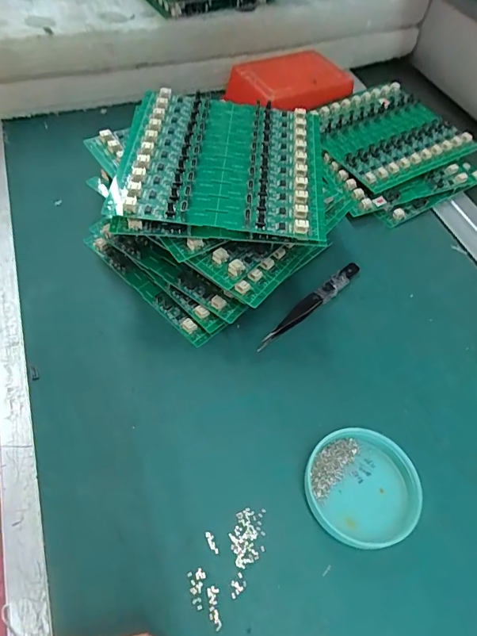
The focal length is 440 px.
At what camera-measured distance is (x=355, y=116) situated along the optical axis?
468 millimetres

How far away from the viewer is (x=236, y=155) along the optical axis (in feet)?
1.021

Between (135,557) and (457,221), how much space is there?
1.263 ft

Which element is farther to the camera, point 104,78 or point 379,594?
point 104,78

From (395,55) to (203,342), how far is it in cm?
51.4

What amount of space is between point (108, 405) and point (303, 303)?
15.7 cm

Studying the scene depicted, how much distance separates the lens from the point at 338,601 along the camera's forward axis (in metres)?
0.231

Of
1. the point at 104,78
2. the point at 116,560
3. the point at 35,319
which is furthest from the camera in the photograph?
the point at 104,78

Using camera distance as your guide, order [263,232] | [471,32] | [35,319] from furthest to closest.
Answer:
[471,32]
[35,319]
[263,232]

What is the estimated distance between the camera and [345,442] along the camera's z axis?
27.4 cm

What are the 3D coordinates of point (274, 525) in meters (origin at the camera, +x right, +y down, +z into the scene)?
(0.020, 0.116, 0.249)

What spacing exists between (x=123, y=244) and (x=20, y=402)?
5.18 inches

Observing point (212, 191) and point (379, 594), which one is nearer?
point (379, 594)

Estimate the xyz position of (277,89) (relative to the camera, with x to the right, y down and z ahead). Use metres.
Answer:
(0.039, -0.230, 0.446)

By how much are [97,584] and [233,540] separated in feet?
0.236

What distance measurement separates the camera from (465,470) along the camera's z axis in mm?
277

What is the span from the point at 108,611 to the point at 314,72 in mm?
505

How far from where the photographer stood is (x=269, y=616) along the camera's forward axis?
22.4 cm

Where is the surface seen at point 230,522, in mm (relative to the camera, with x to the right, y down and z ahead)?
(-4, 114, 247)

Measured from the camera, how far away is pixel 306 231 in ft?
0.887

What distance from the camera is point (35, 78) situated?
45.2cm

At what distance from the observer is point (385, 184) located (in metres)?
0.410

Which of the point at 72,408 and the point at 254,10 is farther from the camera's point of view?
the point at 254,10
